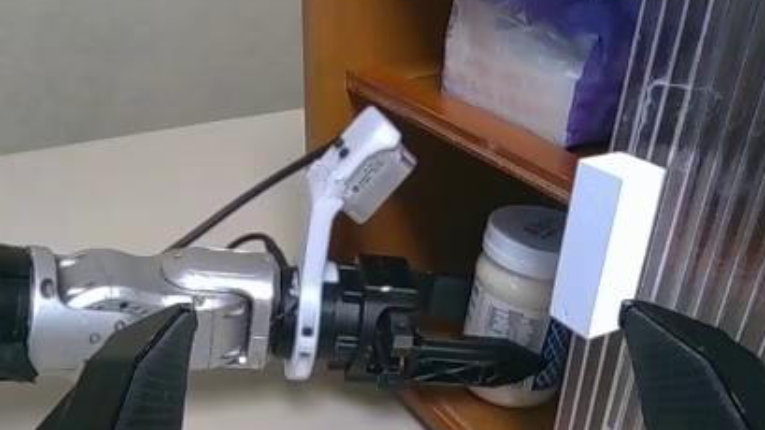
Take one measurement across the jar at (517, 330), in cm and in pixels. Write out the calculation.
Physical size ≈ 9.1 cm
Edge pixels: (517, 206), (517, 406)
Size in pixels = 406 - 206 = 200 px
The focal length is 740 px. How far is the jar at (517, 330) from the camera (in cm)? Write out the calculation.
Distance = focal length * physical size / size in pixels = 740 * 9.1 / 200 = 33.7 cm
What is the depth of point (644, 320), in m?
0.10
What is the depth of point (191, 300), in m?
0.32
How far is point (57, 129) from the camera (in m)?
0.93
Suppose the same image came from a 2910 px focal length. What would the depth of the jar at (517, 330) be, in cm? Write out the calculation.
Distance = focal length * physical size / size in pixels = 2910 * 9.1 / 200 = 132.4 cm
